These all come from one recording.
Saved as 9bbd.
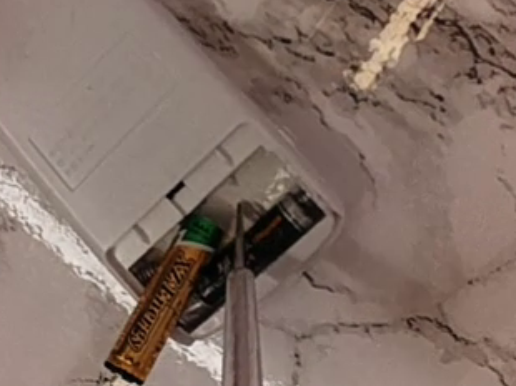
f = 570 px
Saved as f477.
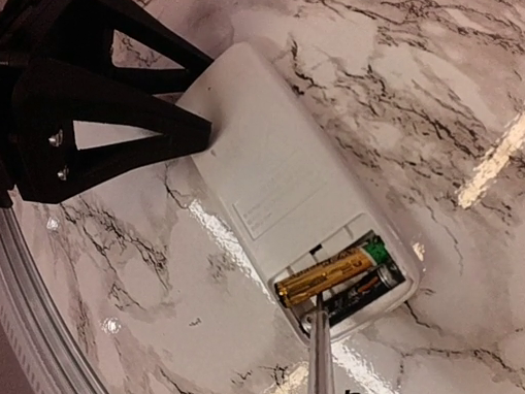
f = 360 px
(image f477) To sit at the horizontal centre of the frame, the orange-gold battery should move left.
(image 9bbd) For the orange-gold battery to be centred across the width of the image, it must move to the right.
